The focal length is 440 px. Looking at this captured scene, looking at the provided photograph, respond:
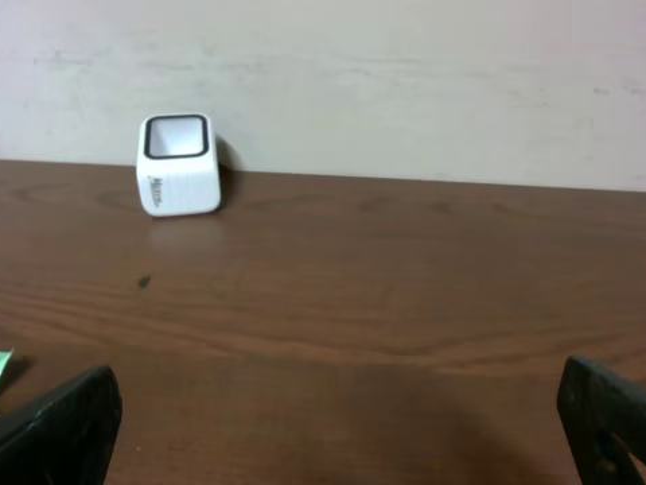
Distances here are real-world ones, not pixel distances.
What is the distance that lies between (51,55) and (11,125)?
132 mm

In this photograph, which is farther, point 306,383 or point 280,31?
point 280,31

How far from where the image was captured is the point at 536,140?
1.815 feet

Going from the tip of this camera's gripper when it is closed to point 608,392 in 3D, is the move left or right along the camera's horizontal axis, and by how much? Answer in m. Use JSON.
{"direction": "right", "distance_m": 0.050}

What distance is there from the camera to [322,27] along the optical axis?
50.8 centimetres

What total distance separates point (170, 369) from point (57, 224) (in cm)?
27.7

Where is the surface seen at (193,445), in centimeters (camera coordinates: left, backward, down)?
(7.8, -26.2, 12.1)

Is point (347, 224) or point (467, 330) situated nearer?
point (467, 330)

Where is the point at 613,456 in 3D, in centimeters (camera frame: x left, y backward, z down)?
(-5.5, -8.1, 4.0)

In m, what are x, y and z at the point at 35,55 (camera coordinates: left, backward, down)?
(0.369, -0.561, -0.239)

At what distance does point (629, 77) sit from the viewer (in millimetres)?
503

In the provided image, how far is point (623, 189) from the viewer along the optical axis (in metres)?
0.577

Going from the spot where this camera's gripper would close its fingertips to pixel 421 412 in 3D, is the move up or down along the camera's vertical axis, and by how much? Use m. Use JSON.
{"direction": "down", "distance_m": 0.076}

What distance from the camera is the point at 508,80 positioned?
51.7 cm

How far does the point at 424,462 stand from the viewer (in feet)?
0.832

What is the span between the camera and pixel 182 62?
547 mm

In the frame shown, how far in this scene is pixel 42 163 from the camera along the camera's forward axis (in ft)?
2.078

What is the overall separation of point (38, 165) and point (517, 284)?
2.128ft

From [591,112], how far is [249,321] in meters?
0.482

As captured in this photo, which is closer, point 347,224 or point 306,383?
point 306,383

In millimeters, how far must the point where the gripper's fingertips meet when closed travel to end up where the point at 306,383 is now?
217

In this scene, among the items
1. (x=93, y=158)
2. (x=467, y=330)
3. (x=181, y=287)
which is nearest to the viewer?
(x=467, y=330)

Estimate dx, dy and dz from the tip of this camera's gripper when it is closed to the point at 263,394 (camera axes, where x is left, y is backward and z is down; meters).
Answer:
(0.042, -0.200, 0.067)

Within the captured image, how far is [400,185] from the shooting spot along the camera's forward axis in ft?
1.922

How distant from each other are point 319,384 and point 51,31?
1.795 ft

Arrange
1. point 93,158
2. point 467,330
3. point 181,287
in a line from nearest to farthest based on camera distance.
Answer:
point 467,330
point 181,287
point 93,158

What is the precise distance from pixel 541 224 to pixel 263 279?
1.074ft
